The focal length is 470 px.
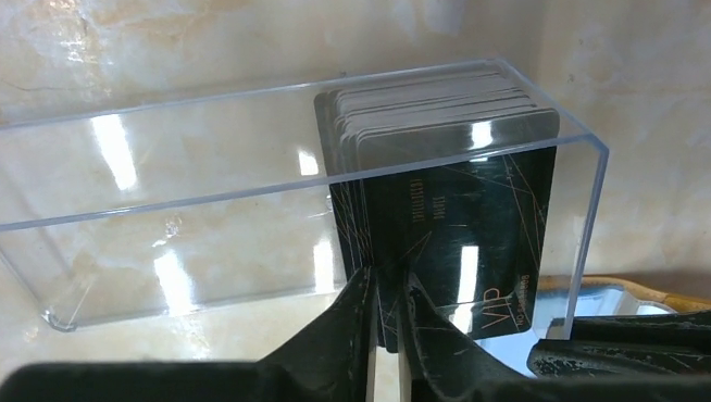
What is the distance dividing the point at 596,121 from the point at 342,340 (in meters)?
0.13

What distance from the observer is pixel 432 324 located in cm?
9.8

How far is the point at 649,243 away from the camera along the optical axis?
0.668ft

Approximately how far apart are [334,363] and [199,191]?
115 millimetres

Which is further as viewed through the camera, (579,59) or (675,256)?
(675,256)

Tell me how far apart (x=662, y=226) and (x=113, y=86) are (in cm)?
22.1

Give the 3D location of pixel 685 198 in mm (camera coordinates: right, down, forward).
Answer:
(141, -1, 191)

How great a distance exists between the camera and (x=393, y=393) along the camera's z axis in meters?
0.25

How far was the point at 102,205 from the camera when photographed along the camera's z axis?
0.17m

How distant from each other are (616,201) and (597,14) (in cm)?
8.0

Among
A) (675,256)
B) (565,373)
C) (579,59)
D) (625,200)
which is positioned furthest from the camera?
(675,256)

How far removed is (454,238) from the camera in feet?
0.46

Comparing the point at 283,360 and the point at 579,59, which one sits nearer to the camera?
the point at 283,360

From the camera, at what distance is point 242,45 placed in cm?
14.7

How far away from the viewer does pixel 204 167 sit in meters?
0.17

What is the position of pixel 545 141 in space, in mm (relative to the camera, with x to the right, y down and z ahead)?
(51, -16, 123)

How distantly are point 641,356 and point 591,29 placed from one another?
103mm

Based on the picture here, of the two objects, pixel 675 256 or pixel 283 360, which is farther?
pixel 675 256

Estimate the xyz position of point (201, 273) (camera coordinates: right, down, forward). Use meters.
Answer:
(-0.063, 0.030, 0.195)

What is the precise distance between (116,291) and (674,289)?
25.8 centimetres

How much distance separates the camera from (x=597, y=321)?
0.14 metres

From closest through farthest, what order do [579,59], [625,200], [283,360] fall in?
[283,360] → [579,59] → [625,200]

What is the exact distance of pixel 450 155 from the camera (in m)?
0.12
